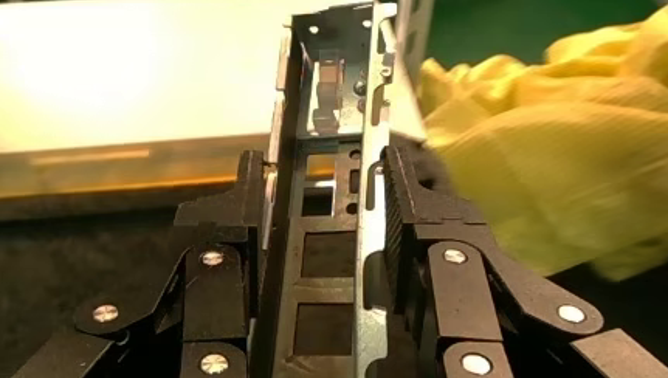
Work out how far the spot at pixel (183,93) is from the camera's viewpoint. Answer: approx. 23.4in
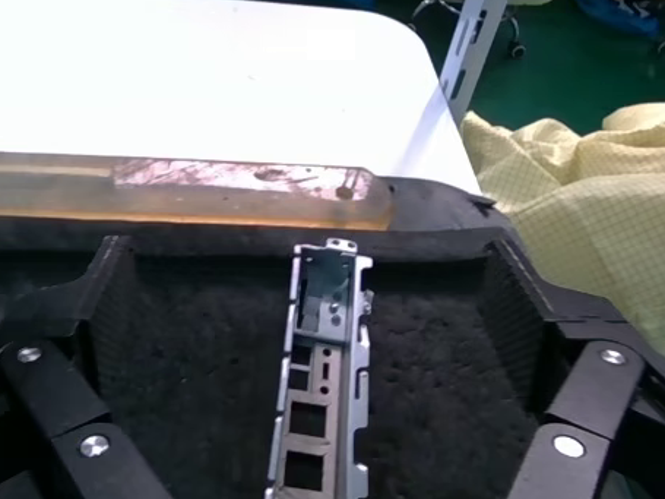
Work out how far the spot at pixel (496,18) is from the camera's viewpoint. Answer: approx. 18.8in
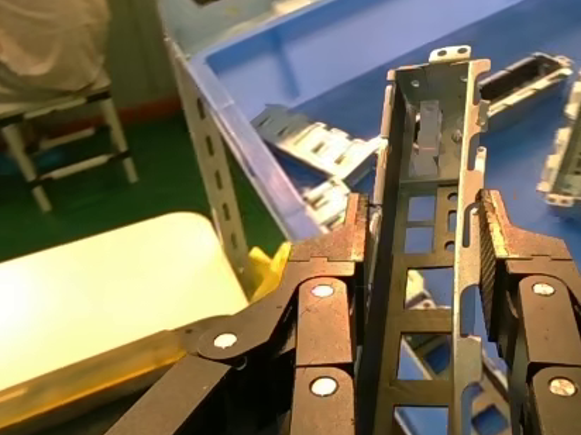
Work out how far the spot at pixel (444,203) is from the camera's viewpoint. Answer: approx. 6.2in
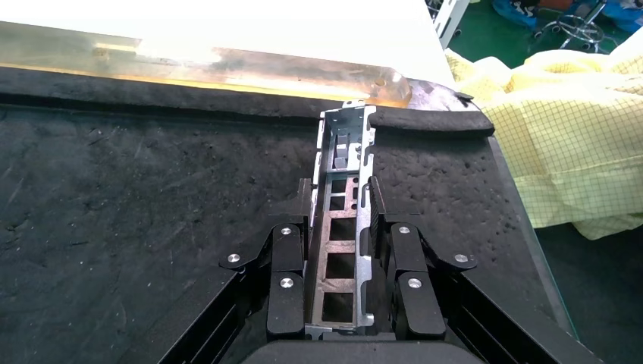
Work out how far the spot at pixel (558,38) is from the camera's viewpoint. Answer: approx. 87.1in
